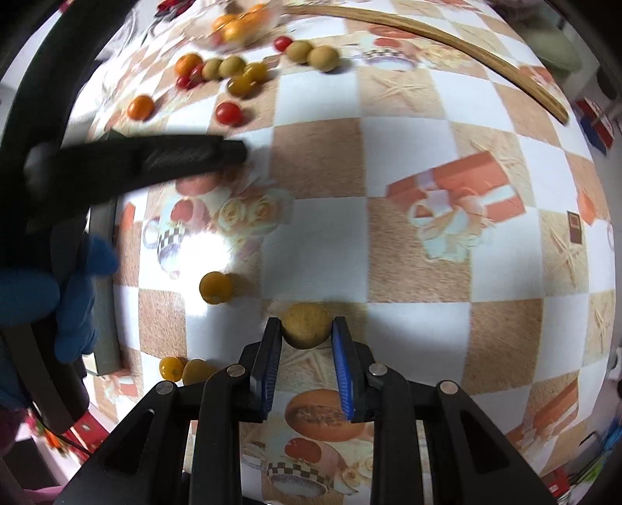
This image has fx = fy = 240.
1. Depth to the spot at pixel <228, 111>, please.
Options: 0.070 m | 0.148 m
0.148 m
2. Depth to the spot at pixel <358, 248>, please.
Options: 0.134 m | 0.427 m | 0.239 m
0.134 m
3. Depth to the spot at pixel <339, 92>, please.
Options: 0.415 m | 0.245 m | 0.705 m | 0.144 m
0.144 m
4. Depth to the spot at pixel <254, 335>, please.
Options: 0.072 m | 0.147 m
0.147 m
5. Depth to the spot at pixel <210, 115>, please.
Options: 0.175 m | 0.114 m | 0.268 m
0.175 m
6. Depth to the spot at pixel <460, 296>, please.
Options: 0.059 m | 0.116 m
0.116 m
